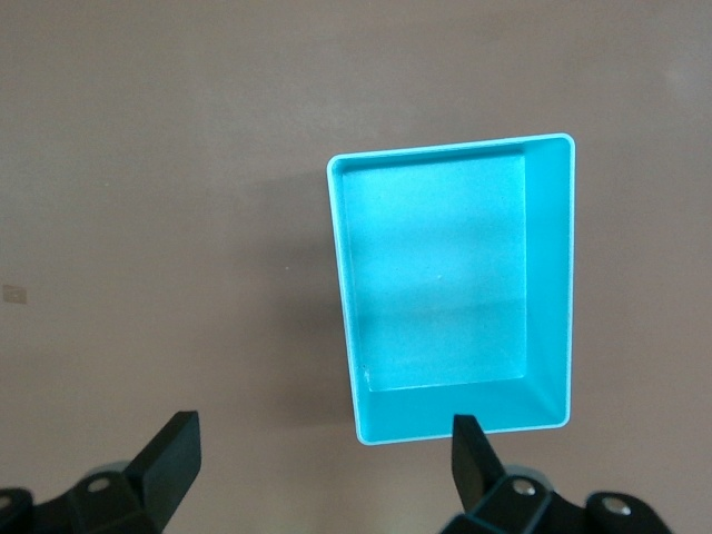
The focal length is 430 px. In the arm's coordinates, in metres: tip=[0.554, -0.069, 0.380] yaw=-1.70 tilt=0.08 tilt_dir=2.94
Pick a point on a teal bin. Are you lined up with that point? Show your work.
Teal bin: at (453, 234)
Where the gripper would land: (346, 270)
Error right in the picture ≈ 0.130 m
Error up in the picture ≈ 0.027 m
Picture right, in the arm's axes = (cos(yaw), sin(yaw)) = (cos(-1.70), sin(-1.70)) = (-0.129, -0.992)
Picture up, in the arm's axes = (-sin(yaw), cos(yaw)) = (0.992, -0.129)
Move = error right × picture right + error up × picture up = 0.130 × (-0.129, -0.992) + 0.027 × (0.992, -0.129) = (0.010, -0.132) m
Target = tip + move = (0.554, -0.069) + (0.010, -0.132) = (0.564, -0.201) m
Length of the move = √(0.010² + (-0.132)²) = 0.132 m
Lined up (within 0.02 m)? 0.132 ≥ 0.02, so no
